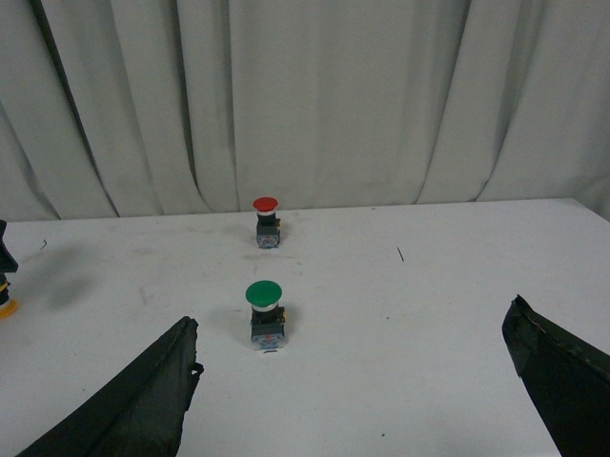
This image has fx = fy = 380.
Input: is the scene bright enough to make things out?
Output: yes, it's evenly lit and easy to see.
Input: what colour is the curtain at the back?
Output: the curtain is a light grey.
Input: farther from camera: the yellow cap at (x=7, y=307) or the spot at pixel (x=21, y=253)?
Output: the spot at pixel (x=21, y=253)
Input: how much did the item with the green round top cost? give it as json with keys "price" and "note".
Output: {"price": null, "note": "can't tell the price from a photo"}
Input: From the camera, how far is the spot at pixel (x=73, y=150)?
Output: 0.617m
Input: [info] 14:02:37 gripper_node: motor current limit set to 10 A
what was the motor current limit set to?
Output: 10 A
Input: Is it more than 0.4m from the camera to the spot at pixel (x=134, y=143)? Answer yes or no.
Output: yes
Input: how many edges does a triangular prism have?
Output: nine edges
